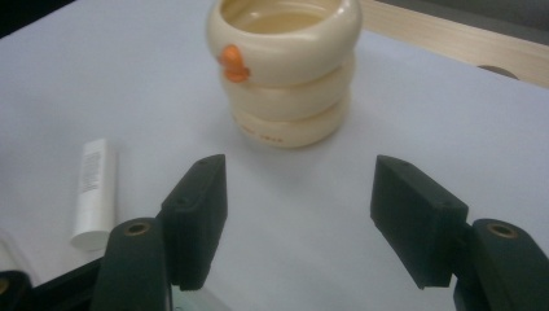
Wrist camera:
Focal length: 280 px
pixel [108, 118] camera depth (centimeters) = 27.6
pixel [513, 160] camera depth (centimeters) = 20.4
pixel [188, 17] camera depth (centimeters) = 37.0
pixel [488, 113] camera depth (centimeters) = 23.1
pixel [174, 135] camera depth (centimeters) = 25.4
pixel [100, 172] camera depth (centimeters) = 21.2
